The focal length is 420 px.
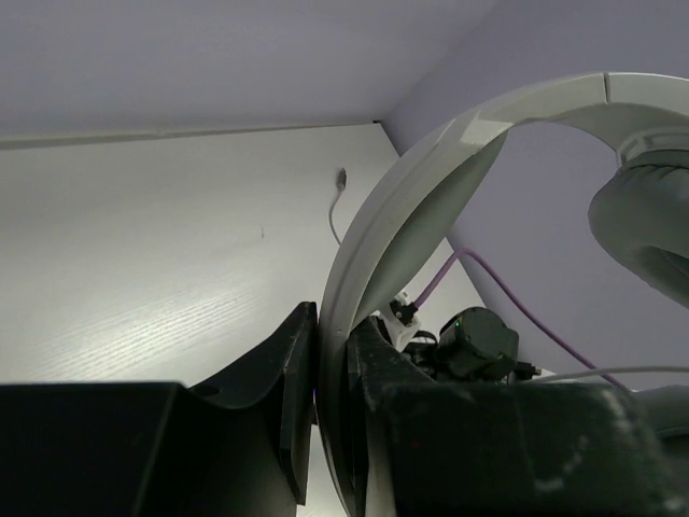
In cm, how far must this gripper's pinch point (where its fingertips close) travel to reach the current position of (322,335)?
3.1

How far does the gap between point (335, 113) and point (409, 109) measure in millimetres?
197

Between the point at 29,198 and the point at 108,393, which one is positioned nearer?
the point at 108,393

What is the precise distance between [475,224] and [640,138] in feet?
2.751

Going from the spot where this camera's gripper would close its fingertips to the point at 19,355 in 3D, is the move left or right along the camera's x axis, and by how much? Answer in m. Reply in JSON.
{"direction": "left", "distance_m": 0.333}

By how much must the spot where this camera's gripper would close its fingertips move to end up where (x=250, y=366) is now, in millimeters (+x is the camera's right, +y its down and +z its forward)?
(-14, 5, -62)

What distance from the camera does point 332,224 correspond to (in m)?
0.776

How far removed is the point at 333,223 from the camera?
0.781 meters

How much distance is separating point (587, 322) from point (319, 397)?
2.847 ft

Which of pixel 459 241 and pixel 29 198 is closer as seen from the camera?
pixel 29 198

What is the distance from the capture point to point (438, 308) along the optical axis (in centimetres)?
85.3

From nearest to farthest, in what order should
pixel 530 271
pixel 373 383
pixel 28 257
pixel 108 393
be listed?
pixel 108 393, pixel 373 383, pixel 28 257, pixel 530 271

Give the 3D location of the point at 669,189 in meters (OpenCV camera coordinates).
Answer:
(0.098, -0.023, 0.127)

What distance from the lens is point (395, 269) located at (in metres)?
0.124

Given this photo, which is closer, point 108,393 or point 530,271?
point 108,393

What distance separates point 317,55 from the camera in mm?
678

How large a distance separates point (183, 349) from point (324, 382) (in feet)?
1.523

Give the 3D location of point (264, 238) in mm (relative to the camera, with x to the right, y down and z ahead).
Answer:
(-133, -42, 676)

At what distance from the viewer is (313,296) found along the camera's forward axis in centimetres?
68.5

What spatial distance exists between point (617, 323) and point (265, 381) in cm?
89.7

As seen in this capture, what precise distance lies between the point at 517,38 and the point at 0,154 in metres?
0.839

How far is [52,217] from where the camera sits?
1.656 ft

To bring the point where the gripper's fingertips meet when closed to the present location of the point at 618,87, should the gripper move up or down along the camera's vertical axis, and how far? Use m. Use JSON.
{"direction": "up", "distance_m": 0.065}

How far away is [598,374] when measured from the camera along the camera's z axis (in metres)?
0.801

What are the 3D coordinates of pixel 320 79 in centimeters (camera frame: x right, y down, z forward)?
(-4.8, -32.8, 74.3)

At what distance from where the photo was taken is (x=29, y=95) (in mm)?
481

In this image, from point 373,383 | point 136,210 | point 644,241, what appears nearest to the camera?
point 373,383
